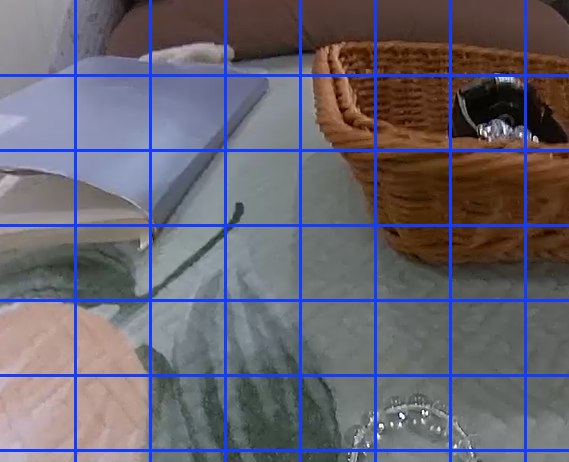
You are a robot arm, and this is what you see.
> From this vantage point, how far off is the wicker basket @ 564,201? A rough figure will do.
15 centimetres or so.
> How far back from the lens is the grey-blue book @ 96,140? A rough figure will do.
Looks like 26 centimetres.
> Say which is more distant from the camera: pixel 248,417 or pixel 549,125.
Pixel 549,125 is the more distant one.
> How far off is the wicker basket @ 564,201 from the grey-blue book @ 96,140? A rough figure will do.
24 centimetres
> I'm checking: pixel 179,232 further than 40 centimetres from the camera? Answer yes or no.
no
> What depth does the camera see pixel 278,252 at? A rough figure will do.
I'd estimate 21 centimetres.
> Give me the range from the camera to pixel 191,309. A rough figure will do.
18 centimetres or so.
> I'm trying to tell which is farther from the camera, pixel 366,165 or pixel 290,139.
Looks like pixel 290,139.
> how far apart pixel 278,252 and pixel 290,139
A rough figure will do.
I'd say 13 centimetres.
